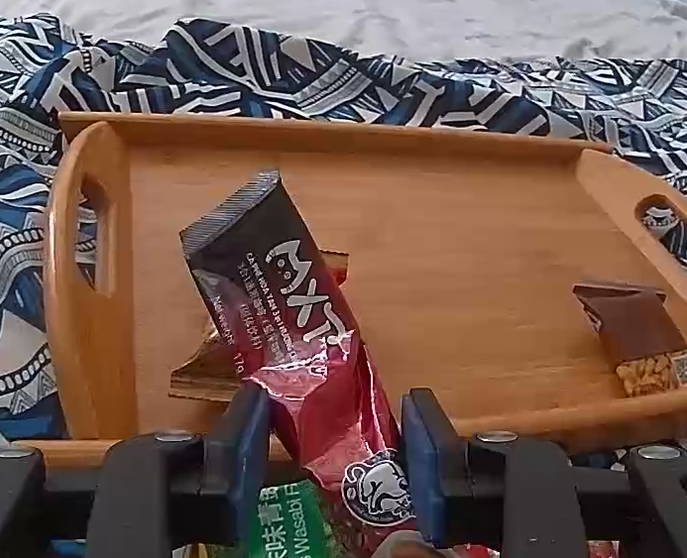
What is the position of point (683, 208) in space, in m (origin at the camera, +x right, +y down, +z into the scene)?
(0.211, -0.041, 0.425)

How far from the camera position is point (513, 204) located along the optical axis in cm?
44.6

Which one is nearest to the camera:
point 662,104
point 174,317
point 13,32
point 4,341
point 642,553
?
point 642,553

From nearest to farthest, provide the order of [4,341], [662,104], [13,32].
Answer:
[4,341]
[13,32]
[662,104]

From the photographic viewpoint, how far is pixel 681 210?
0.42 metres

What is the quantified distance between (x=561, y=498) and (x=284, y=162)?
370 millimetres

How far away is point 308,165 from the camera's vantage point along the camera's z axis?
439mm

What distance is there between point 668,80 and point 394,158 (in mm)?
452

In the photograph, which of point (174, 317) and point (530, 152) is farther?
point (530, 152)

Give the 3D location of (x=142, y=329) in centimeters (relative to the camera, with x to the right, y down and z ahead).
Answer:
(-8.3, 2.1, 29.9)

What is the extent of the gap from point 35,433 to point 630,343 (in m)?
0.26

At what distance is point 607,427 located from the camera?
0.28 m

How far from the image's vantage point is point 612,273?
0.41 metres

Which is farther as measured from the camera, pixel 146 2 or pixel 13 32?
pixel 146 2

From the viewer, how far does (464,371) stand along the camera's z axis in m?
0.32

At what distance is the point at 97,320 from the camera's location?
27.4 cm

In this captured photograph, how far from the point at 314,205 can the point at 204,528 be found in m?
0.31

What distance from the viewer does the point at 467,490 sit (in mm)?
99

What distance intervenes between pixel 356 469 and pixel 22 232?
21.8 centimetres

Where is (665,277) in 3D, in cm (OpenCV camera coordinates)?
(19.0, 0.1, 41.0)

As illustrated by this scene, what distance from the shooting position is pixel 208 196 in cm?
39.3

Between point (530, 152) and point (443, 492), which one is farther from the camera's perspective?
point (530, 152)

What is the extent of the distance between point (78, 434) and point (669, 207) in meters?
0.37
